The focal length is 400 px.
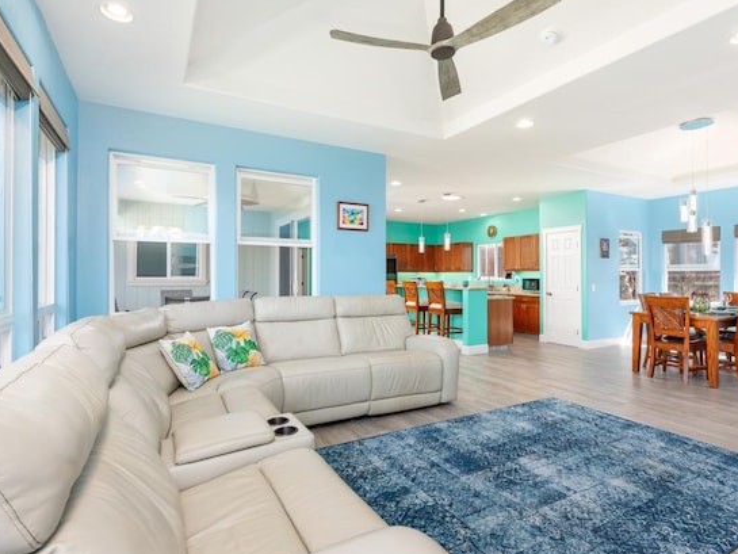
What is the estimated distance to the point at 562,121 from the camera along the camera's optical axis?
3.69 meters

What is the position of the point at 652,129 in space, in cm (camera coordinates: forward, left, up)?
(391, -282, 147)

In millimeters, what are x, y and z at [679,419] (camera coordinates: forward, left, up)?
(3255, -2577, -1181)

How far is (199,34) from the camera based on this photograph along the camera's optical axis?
2.94 meters

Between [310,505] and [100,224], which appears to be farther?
[100,224]

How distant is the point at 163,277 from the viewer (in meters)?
4.22

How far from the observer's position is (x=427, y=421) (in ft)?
10.8

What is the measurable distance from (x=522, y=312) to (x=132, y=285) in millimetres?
6734

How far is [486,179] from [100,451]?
5.91 m

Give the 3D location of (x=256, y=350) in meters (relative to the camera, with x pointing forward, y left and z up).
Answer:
(3.33, 0.91, -0.60)

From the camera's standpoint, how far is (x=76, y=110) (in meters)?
3.47

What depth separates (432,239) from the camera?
37.3ft

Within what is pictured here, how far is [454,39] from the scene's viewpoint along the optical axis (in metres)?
2.24

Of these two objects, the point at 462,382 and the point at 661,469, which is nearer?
the point at 661,469

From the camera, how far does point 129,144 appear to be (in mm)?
3669

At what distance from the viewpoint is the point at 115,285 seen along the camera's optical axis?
3.79 m

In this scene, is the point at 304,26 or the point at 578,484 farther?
the point at 304,26

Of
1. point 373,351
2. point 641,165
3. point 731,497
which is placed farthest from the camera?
point 641,165

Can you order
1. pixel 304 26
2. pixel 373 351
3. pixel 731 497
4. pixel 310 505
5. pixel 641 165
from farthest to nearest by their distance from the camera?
pixel 641 165 > pixel 373 351 > pixel 304 26 > pixel 731 497 > pixel 310 505

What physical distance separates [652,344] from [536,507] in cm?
358

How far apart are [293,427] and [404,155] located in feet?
12.3

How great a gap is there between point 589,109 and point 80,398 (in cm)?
397

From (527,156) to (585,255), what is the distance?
260 cm
